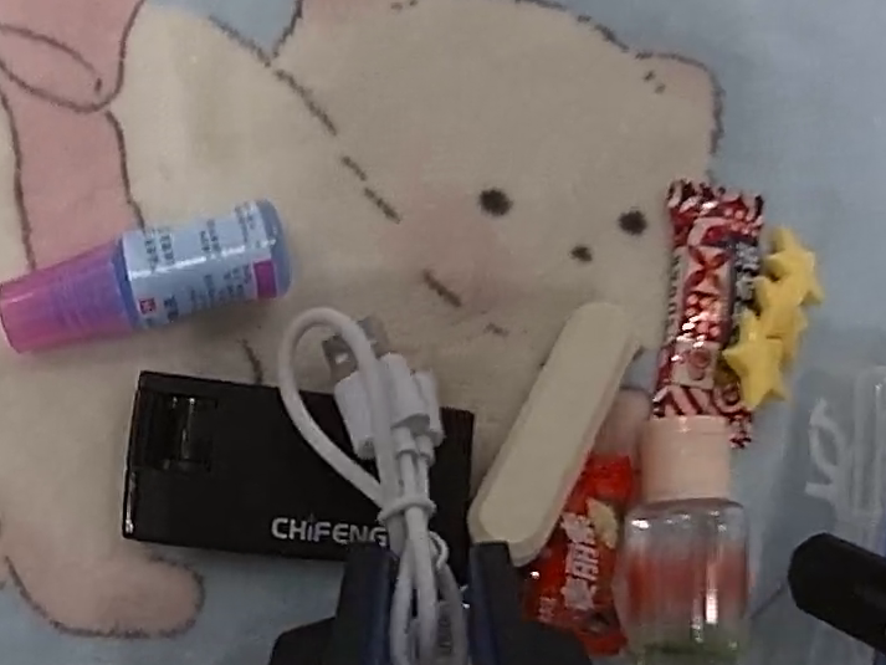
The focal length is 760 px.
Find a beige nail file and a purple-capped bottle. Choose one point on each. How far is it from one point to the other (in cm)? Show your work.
Beige nail file: at (554, 428), depth ≈ 15.6 cm
Purple-capped bottle: at (150, 280), depth ≈ 13.1 cm
Gap across the image ≈ 8.1 cm
Depth gap = 15.6 − 13.1 = 2.5 cm
Distance = √(gap across the image² + depth gap²) = √(8.1² + 2.5²) = 8.5 cm
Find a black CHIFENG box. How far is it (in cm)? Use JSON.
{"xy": [235, 479], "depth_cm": 13.9}
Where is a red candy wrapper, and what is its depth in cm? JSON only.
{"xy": [708, 317], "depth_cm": 17.4}
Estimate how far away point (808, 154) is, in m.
0.203
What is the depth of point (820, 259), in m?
0.198
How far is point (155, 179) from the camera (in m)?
0.149
